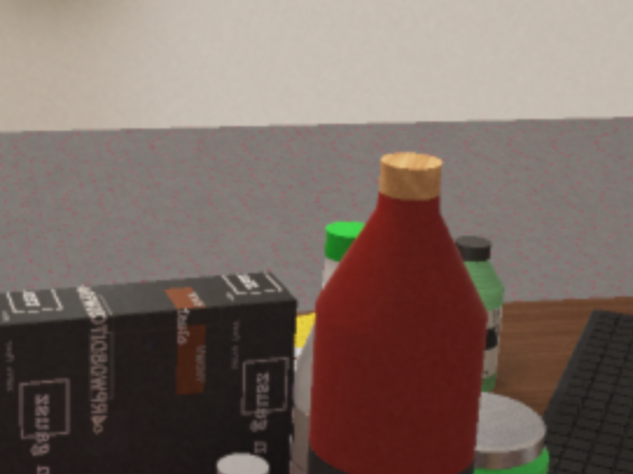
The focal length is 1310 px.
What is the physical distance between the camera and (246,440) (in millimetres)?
831

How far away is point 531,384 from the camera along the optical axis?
1170mm

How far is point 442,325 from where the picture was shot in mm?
649

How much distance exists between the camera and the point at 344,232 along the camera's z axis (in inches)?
31.58

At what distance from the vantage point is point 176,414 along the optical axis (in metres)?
0.808

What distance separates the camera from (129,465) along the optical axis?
0.808 meters

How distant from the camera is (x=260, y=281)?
2.749ft
